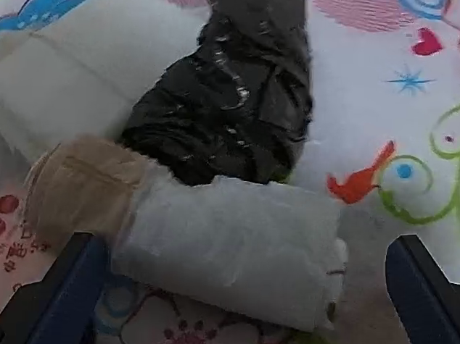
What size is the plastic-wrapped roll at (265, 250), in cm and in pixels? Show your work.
Real size: about 5.5 cm
Endpoints: (133, 215), (344, 271)
Size in pixels = sqrt((344 - 133)^2 + (271 - 215)^2) = 218 px
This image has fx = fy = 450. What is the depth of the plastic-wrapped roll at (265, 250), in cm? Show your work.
Depth = focal length * real size / size in pixels = 450 * 5.5 / 218 = 11.4 cm
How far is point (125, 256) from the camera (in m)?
0.110
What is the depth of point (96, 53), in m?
0.156
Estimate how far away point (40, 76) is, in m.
0.149
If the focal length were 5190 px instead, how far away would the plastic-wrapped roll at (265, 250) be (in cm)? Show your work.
Depth = focal length * real size / size in pixels = 5190 * 5.5 / 218 = 130.9 cm
